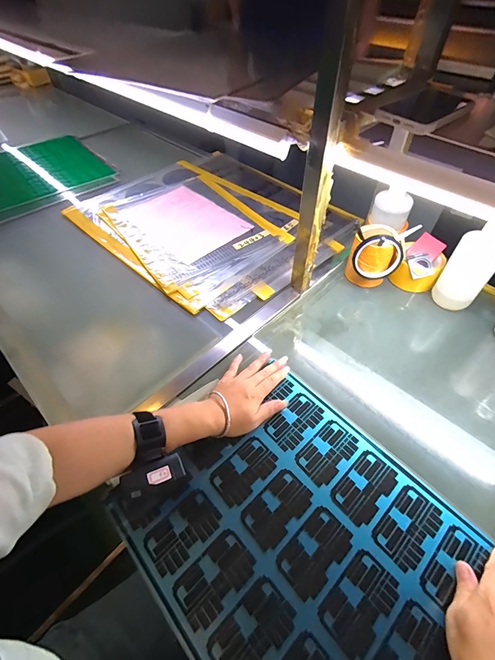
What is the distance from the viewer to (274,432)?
0.477 meters

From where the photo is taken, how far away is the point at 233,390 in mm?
479

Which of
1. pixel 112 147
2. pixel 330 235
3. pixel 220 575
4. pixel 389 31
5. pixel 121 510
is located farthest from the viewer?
pixel 112 147

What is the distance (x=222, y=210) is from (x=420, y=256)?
0.480m

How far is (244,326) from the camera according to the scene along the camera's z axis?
604 millimetres

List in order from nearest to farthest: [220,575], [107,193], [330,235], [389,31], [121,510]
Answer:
[220,575], [121,510], [389,31], [330,235], [107,193]

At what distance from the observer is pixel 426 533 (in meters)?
0.395

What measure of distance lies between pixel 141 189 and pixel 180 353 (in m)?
0.550

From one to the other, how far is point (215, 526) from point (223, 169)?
3.065 feet

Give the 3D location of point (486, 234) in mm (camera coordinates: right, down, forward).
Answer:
(402, -161, 533)

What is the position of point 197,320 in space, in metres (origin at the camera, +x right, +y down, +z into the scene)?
(-0.097, -0.019, 0.616)

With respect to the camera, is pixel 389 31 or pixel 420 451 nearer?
pixel 420 451

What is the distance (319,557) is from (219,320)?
1.302 feet

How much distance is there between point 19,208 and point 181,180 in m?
0.417

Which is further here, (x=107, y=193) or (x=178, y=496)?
(x=107, y=193)

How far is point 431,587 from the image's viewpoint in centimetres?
36.2

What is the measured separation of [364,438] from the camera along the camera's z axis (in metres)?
0.468

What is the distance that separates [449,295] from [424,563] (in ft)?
1.482

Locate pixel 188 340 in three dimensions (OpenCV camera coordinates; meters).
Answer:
(-0.112, 0.020, 0.601)

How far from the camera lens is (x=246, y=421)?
0.452 meters

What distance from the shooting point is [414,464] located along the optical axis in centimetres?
44.3

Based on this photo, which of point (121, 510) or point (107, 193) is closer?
point (121, 510)

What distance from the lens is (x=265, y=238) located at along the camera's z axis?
30.01 inches
